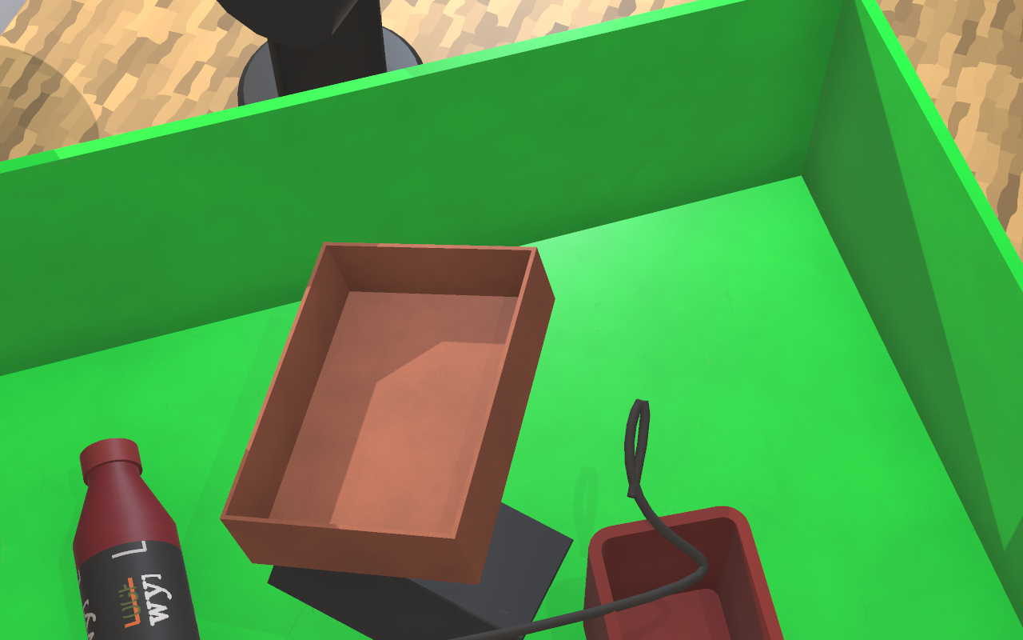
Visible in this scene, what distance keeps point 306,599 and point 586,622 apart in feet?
0.457

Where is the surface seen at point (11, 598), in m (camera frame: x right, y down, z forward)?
(-0.254, 0.142, 0.843)

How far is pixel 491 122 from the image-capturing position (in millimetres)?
854

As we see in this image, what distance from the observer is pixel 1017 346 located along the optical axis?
75.7 centimetres

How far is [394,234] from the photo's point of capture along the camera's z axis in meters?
0.910

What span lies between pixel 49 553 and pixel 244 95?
0.291 metres

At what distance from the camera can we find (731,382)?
2.977 feet

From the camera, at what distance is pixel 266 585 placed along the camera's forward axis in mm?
846

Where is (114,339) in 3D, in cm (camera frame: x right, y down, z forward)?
(-21.9, 1.1, 91.6)

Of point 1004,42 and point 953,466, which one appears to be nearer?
point 953,466

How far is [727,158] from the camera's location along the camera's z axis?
0.945 metres

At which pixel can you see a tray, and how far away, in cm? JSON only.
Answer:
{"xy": [394, 411], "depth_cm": 78.1}

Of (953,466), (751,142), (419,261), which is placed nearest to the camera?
(419,261)

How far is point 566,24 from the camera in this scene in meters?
1.050

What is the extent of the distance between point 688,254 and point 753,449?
5.06 inches

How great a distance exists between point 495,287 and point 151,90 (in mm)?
333

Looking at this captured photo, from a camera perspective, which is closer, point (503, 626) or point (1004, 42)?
point (503, 626)

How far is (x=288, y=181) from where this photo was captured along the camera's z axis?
84.5 cm
